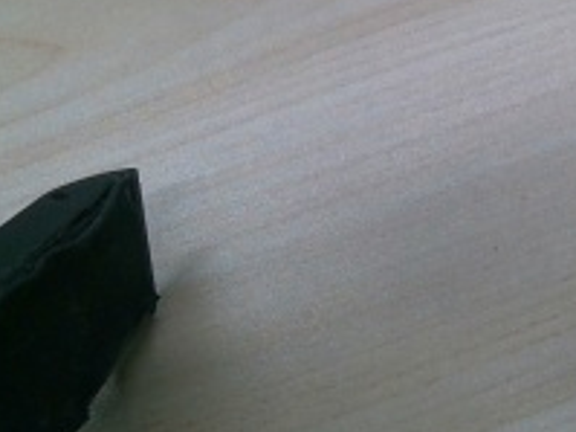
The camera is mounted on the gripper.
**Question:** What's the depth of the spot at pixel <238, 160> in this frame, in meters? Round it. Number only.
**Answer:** 0.11

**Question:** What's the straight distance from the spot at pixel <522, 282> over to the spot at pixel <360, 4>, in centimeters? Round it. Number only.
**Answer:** 6

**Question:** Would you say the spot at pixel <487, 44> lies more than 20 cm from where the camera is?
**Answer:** Nope

